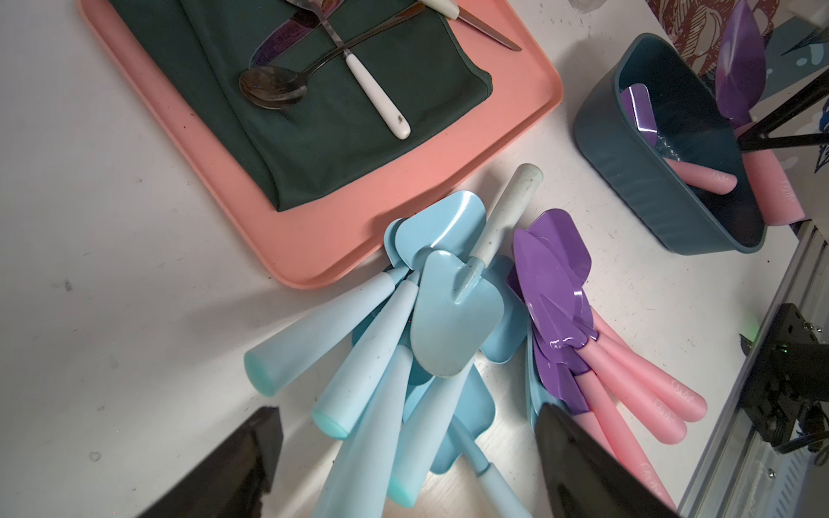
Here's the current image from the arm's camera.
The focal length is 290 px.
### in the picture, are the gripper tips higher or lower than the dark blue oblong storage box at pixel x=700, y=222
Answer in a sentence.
The gripper tips are lower in the picture.

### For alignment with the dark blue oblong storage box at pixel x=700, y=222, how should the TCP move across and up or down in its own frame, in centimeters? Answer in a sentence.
To center the dark blue oblong storage box at pixel x=700, y=222 on the tool axis, the gripper moves 30.2 cm right and 2.1 cm down.

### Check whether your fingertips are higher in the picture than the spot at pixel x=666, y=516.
Yes.

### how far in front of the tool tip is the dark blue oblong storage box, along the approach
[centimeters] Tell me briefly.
The dark blue oblong storage box: 21.9 cm.

